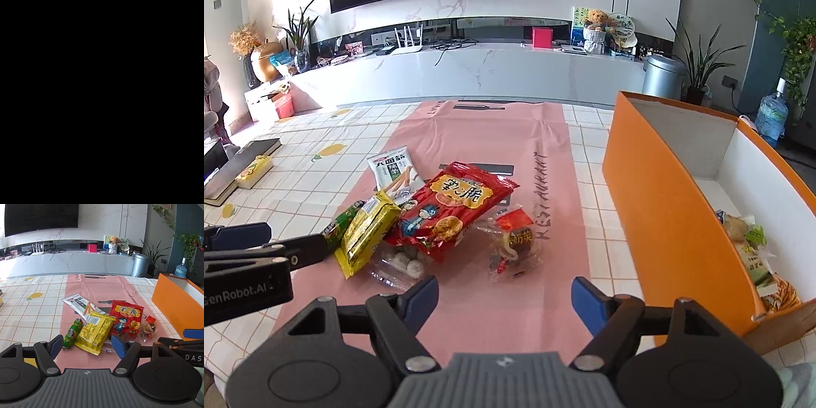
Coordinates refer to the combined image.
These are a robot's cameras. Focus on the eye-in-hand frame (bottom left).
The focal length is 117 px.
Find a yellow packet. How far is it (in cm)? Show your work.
Position in the image: (94, 331)
Edge pixels: (85, 351), (102, 314)
Span in the image = √((102 - 85)² + (351 - 314)²) = 41 px
True span ≈ 8.7 cm
Distance = focal length × true span / span in the image = 117 × 8.7 / 41 = 24.8 cm
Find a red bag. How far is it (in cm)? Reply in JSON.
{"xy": [126, 318], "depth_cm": 25.5}
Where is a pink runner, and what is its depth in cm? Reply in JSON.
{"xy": [102, 288], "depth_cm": 45.3}
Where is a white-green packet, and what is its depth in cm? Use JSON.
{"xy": [77, 303], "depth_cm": 35.0}
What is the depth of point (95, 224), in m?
1.466
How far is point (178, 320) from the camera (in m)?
0.275
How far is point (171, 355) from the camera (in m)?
0.067
